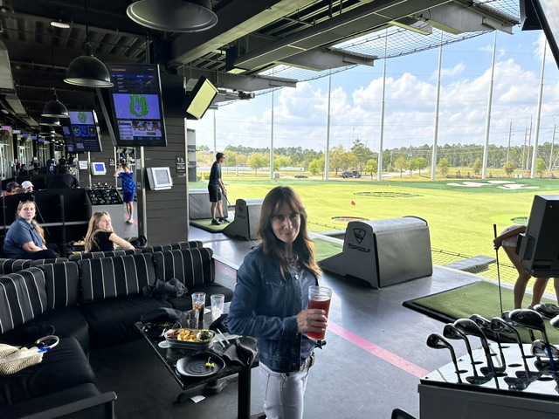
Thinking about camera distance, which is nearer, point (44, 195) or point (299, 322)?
point (299, 322)

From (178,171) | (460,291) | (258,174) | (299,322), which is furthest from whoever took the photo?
(258,174)

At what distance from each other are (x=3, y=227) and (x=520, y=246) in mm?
7638

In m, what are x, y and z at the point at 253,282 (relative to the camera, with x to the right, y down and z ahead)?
(-0.12, 0.33, 1.69)

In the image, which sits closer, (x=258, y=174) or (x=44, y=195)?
(x=44, y=195)

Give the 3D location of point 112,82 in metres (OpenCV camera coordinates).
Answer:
(-2.11, -1.60, 4.74)

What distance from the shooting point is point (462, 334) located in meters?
1.38

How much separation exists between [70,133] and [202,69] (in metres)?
4.06

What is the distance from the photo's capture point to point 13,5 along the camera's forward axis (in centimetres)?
515

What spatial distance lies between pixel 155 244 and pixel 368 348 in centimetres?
427

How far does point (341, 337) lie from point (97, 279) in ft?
8.65

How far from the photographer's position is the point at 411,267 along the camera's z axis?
19.6 feet

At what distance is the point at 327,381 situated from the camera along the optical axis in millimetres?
3186

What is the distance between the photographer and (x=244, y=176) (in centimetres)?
2342

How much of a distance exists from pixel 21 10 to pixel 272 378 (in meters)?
6.16

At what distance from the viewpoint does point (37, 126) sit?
2458cm

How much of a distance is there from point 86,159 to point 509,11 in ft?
52.7

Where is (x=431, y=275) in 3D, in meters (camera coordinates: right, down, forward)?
(2.51, 1.09, 6.19)

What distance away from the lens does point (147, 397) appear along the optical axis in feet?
9.57

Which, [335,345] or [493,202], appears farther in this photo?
[493,202]

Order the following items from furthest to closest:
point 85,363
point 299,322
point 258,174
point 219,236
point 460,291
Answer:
point 258,174 → point 219,236 → point 460,291 → point 85,363 → point 299,322

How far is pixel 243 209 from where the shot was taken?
28.3ft

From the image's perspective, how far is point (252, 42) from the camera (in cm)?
608
